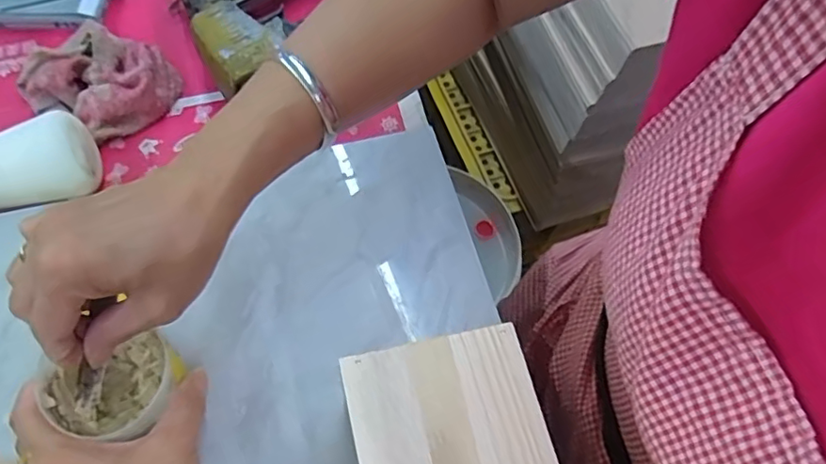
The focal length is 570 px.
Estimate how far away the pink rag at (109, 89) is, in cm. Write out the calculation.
Edges: (34, 51), (164, 116)
True span ≈ 12.3 cm
Span in pixels = √((164 - 34)² + (116 - 51)²) = 145 px
Depth = focal length · true span / span in pixels = 570 · 12.3 / 145 = 48.4 cm
